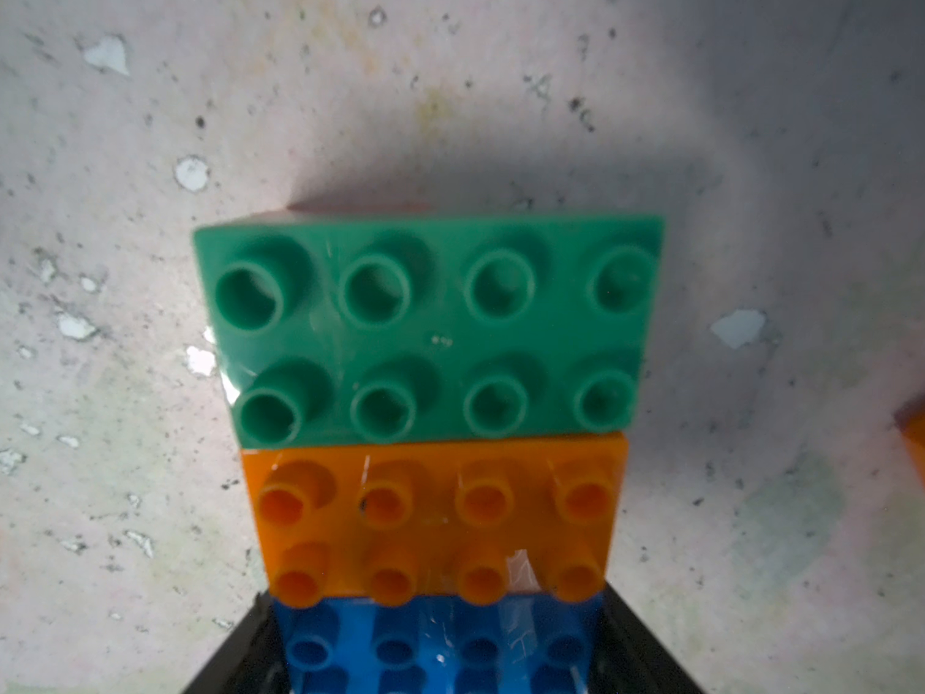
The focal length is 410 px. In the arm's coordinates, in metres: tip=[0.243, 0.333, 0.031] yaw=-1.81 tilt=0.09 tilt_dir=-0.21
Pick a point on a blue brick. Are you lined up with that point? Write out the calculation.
Blue brick: at (438, 652)
Spot straight below the gripper: (428, 591)
Gap right in the image ≈ 0.002 m
Gap up in the image ≈ 0.000 m
Image right, in the arm's axes = (cos(yaw), sin(yaw)) = (cos(-1.81), sin(-1.81)) = (-0.237, -0.972)
Image up, in the arm's axes = (-sin(yaw), cos(yaw)) = (0.972, -0.237)
Move = gap right × image right + gap up × image up = 0.002 × (-0.237, -0.972) + 0.000 × (0.972, -0.237) = (0.000, -0.002) m
New position = tip + move = (0.243, 0.333) + (0.000, -0.002) = (0.243, 0.331) m
Distance to move = √(0.000² + (-0.002)²) = 0.002 m
Lined up (within 0.02 m)? 0.002 < 0.02, so yes
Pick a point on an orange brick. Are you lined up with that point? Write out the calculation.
Orange brick: at (434, 518)
Spot straight below the gripper: (428, 591)
Gap right in the image ≈ 0.001 m
Gap up in the image ≈ 0.031 m
Image right, in the arm's axes = (cos(yaw), sin(yaw)) = (cos(-1.81), sin(-1.81)) = (-0.237, -0.972)
Image up, in the arm's axes = (-sin(yaw), cos(yaw)) = (0.972, -0.237)
Move = gap right × image right + gap up × image up = 0.001 × (-0.237, -0.972) + 0.031 × (0.972, -0.237) = (0.030, -0.008) m
New position = tip + move = (0.243, 0.333) + (0.030, -0.008) = (0.273, 0.325) m
Distance to move = √(0.030² + (-0.008)²) = 0.031 m
Lined up (within 0.02 m)? 0.031 ≥ 0.02, so no
